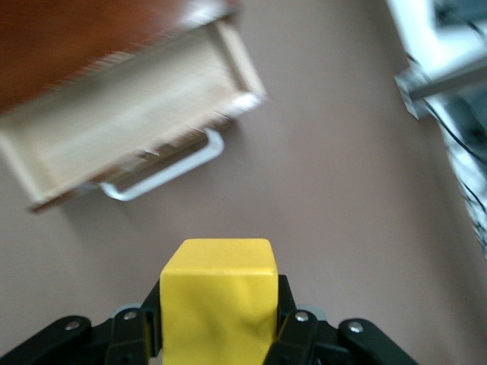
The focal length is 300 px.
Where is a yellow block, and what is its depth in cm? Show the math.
Position in the image: (218, 283)
Opposite edges: (161, 301), (277, 301)
Apparent size = 277 - 161 = 116 px
True size: about 5.1 cm
Depth = focal length * true size / apparent size = 300 * 5.1 / 116 = 13.2 cm
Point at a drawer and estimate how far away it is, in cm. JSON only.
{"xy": [71, 140], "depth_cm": 41.3}
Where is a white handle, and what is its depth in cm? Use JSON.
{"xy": [215, 146], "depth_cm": 55.8}
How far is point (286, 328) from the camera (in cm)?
10.8
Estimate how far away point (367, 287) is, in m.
0.620
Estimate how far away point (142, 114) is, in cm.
42.4
